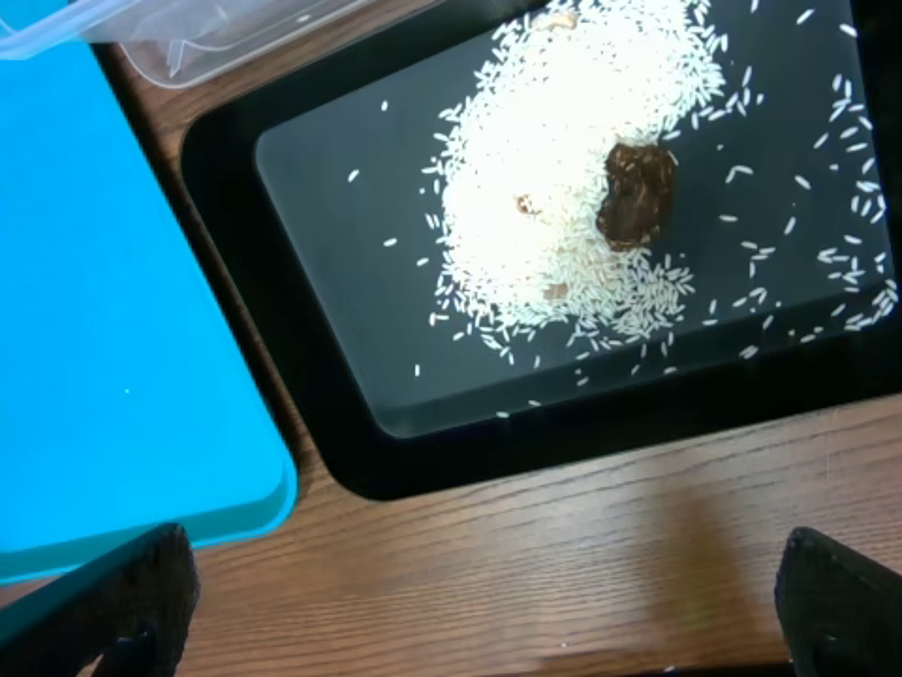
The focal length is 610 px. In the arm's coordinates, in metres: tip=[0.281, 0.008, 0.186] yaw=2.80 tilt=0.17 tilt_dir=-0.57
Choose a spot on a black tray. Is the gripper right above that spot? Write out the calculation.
Black tray: pixel (728, 393)
Where the gripper would land: (555, 256)
Gap right in the image ~ 0.080 m
Gap up in the image ~ -0.059 m
Image right, in the arm's axes = (cos(yaw), sin(yaw)) = (cos(2.80), sin(2.80)) = (-0.942, 0.335)
Image up, in the arm's axes = (-sin(yaw), cos(yaw)) = (-0.335, -0.942)
Move = gap right * image right + gap up * image up = 0.080 * (-0.942, 0.335) + (-0.059) * (-0.335, -0.942) = (-0.056, 0.082) m
New position = tip + move = (0.281, 0.008) + (-0.056, 0.082) = (0.225, 0.090) m
Length of the move = sqrt((-0.056)**2 + 0.082**2) = 0.099 m
Lined up (within 0.02 m)? 0.099 >= 0.02, so no
